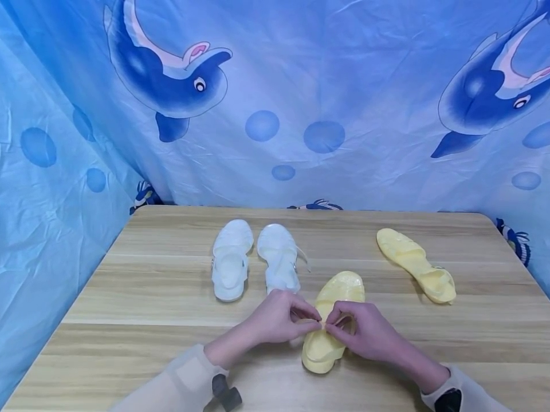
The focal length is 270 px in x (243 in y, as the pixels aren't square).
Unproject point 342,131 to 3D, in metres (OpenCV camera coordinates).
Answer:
(0.143, -0.176, 0.553)

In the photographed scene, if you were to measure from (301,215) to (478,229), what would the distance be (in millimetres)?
478

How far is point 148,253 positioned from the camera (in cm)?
66.0

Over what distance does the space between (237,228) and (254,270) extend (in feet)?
0.424

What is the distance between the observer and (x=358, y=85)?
464mm

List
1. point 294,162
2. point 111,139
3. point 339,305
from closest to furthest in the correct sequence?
point 339,305 → point 294,162 → point 111,139

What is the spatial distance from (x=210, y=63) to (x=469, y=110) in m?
0.505

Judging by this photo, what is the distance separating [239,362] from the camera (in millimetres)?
482

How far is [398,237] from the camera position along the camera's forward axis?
647mm

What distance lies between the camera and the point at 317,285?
1.869 feet

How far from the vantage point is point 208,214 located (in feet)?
2.483

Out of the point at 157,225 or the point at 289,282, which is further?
the point at 157,225

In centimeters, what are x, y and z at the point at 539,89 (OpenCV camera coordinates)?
(50.0, -24.7, 46.6)

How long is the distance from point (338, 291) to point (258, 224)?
0.304 m

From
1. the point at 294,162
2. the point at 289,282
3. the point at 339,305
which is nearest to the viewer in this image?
the point at 339,305

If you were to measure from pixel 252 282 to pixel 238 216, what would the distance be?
0.751 ft

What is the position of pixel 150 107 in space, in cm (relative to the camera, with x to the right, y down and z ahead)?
(-25.5, -22.8, 57.2)

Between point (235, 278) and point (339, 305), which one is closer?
point (339, 305)

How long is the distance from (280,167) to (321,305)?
351mm

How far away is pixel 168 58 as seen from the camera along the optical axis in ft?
1.589

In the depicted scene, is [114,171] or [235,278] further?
[114,171]

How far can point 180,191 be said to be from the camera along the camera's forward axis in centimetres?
75.5

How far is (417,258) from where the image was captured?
591 millimetres
